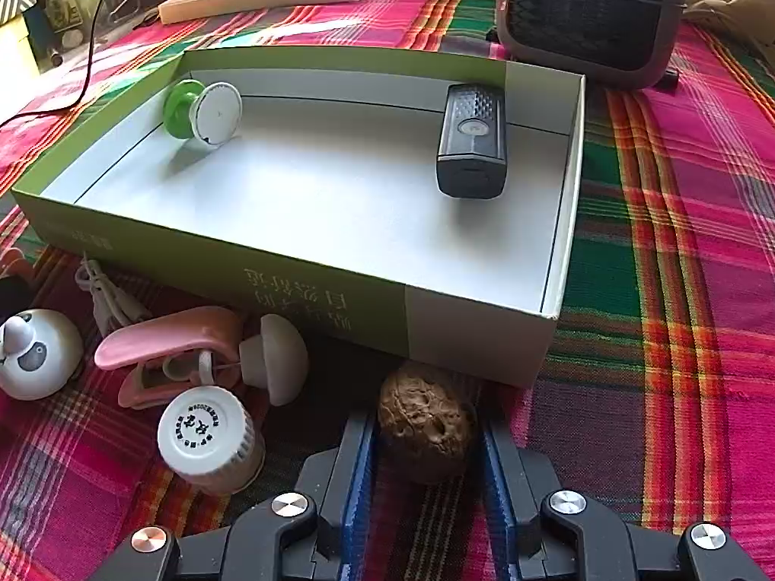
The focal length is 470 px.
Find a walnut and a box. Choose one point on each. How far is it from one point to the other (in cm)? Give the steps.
Walnut: pixel (425, 430), depth ≈ 10.5 cm
Box: pixel (303, 288), depth ≈ 12.9 cm
Offset in the image plane ≈ 4.7 cm
Depth offset = 12.9 - 10.5 = 2.4 cm
Straight-line distance = sqrt(offset in the image plane^2 + depth offset^2) = sqrt(4.7^2 + 2.4^2) = 5.3 cm
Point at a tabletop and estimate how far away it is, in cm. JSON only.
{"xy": [767, 319], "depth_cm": 14.8}
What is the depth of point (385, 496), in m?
0.117
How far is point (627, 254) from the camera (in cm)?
16.9
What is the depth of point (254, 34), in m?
0.338
